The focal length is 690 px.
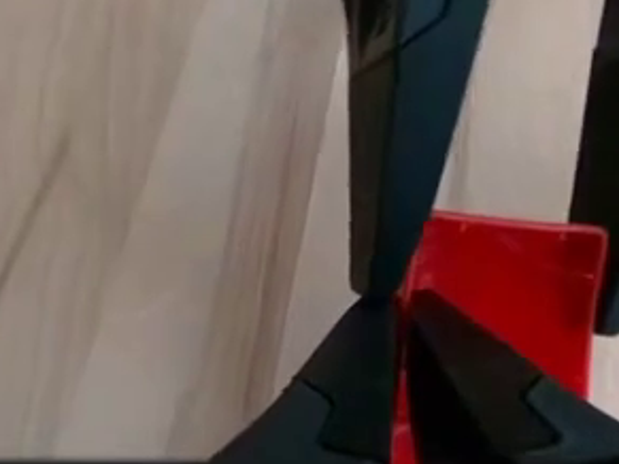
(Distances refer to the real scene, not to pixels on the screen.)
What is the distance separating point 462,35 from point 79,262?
0.408 feet

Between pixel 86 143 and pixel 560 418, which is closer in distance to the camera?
pixel 560 418

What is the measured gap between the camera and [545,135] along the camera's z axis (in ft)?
0.755

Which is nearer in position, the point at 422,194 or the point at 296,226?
the point at 422,194

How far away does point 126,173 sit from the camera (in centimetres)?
19.3

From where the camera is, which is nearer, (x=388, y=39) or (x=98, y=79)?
(x=388, y=39)

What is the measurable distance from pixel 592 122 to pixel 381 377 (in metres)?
0.074

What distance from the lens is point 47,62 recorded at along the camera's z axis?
20.2cm

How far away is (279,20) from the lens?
0.226 meters

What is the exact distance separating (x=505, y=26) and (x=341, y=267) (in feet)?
0.383

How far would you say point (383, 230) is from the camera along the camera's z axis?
3.84 inches

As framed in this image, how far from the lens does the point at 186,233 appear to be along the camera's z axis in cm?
19.0

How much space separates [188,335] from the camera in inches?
7.02

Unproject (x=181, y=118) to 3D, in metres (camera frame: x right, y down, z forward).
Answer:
(-0.037, -0.034, 0.203)

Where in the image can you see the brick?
[398,450]

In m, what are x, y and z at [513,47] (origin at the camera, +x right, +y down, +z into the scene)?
(0.073, -0.066, 0.244)

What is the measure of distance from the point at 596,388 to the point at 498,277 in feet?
0.362

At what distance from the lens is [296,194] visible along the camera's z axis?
0.201m
